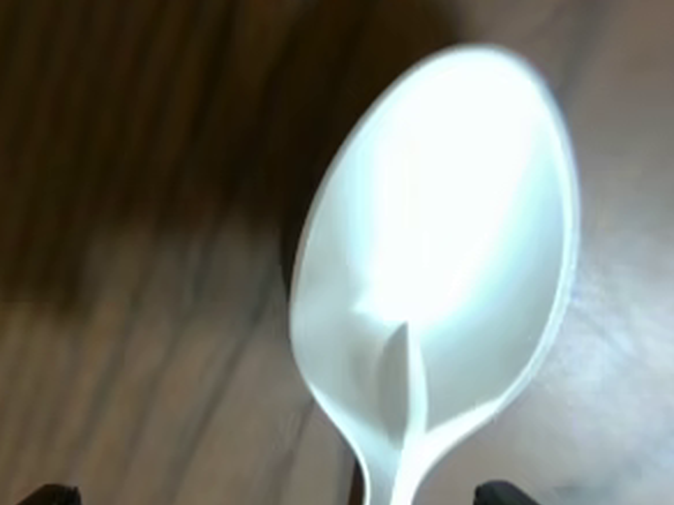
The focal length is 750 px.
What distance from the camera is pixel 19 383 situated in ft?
0.384

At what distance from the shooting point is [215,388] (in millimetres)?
119

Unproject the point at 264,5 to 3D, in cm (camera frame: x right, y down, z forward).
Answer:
(-1.0, -3.2, 9.8)

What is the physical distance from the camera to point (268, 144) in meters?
0.105

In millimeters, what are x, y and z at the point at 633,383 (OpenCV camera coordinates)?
(47, 21, 123)

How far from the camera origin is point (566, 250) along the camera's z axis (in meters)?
0.109

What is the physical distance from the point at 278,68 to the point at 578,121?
0.042 m

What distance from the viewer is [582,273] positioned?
11.5cm

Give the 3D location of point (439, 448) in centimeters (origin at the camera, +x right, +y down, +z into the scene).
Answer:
(1.5, 3.0, 11.6)

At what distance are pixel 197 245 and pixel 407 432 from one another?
0.042 metres

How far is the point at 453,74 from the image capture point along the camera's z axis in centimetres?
9.9

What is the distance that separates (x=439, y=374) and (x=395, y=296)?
0.014 meters

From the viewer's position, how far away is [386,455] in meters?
0.115

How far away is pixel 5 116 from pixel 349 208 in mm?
50

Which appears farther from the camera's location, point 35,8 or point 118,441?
point 118,441

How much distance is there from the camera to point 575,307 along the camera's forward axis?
0.117 metres

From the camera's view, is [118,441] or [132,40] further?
[118,441]

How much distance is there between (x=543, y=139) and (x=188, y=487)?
0.263 feet

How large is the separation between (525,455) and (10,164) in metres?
0.094

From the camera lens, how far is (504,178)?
4.14 inches

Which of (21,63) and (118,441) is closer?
(21,63)
